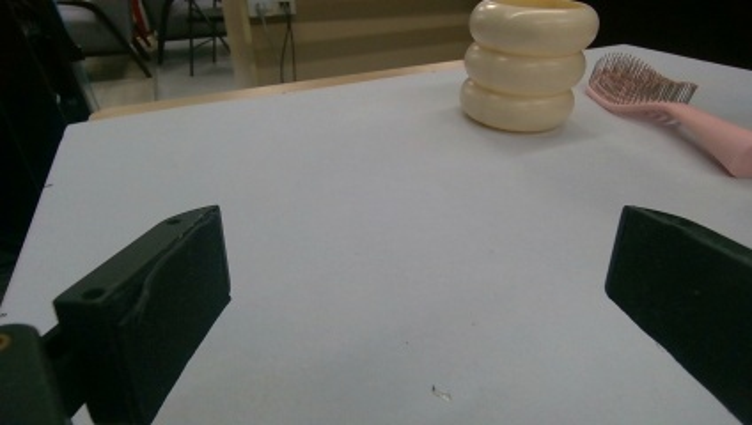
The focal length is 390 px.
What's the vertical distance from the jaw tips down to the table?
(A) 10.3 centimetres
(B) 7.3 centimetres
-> B
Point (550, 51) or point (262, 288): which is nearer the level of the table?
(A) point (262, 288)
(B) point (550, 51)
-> A
